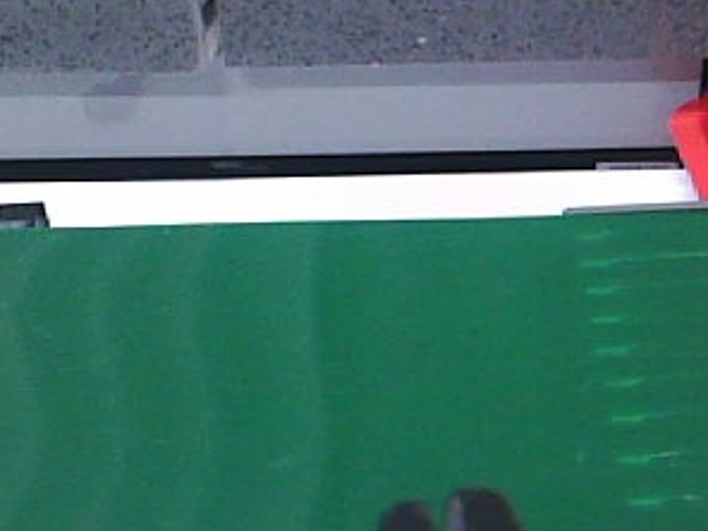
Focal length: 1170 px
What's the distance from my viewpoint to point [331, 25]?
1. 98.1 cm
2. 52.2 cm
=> 2. 52.2 cm
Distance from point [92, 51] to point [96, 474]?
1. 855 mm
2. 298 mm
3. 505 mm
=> 2. 298 mm
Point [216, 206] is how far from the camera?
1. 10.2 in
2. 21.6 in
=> 2. 21.6 in
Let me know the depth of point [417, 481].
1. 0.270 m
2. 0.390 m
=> 1. 0.270 m
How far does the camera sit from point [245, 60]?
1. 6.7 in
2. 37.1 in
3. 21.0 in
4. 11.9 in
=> 3. 21.0 in
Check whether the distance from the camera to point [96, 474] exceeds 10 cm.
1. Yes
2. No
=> 1. Yes
